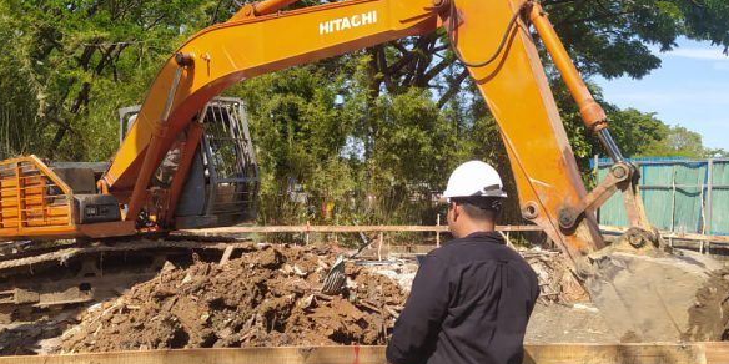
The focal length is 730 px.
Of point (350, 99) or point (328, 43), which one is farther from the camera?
point (350, 99)

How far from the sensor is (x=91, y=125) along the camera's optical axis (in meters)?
19.1

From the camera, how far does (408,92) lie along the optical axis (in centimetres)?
1950

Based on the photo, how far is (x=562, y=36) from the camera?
2246 cm

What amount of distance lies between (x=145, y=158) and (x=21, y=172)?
5.43ft

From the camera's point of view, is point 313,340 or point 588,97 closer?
point 588,97

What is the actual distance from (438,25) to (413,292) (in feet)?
13.9

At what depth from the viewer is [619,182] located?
16.2 ft

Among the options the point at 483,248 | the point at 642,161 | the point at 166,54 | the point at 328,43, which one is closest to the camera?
the point at 483,248

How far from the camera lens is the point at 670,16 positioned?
19.4m

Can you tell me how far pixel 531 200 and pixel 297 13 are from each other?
10.9ft

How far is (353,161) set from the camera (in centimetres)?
1965

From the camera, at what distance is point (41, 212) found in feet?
29.8

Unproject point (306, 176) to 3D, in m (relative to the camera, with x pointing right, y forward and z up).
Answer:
(-1.52, 19.09, 0.15)

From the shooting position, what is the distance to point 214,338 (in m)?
7.15

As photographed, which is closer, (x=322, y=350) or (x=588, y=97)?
(x=322, y=350)

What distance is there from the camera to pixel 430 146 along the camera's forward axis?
19499 millimetres

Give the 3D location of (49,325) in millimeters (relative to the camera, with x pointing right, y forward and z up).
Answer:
(-3982, 9036, -1822)

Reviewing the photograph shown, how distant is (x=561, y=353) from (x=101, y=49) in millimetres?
19233

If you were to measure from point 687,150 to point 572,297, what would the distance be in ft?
161

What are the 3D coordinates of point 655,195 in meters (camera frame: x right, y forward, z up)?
(6.57, 16.95, -0.30)

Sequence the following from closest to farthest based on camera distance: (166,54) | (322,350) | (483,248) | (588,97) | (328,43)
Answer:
(483,248)
(322,350)
(588,97)
(328,43)
(166,54)

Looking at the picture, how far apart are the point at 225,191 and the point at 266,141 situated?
27.4 ft
